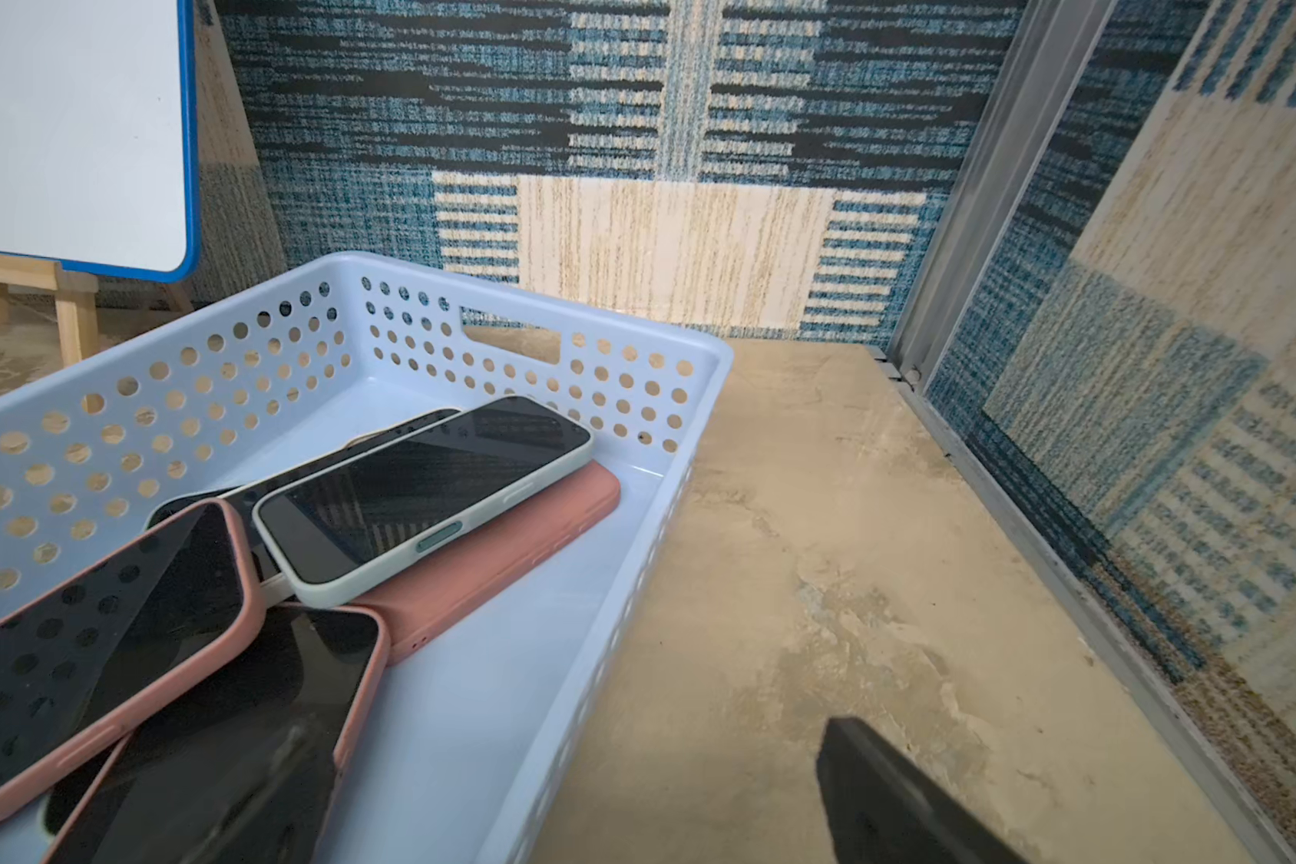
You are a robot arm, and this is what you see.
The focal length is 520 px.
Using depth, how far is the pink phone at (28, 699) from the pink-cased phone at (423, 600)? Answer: 12.4 centimetres
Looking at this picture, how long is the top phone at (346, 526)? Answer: 15.2 centimetres
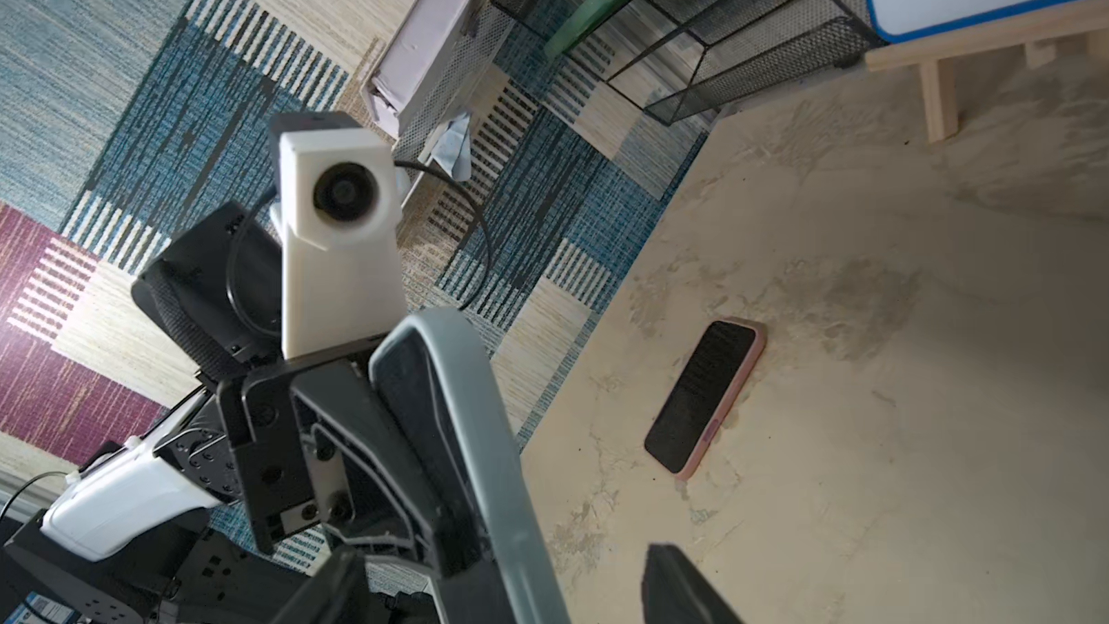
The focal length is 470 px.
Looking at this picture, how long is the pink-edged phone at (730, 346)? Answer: 15.4 centimetres
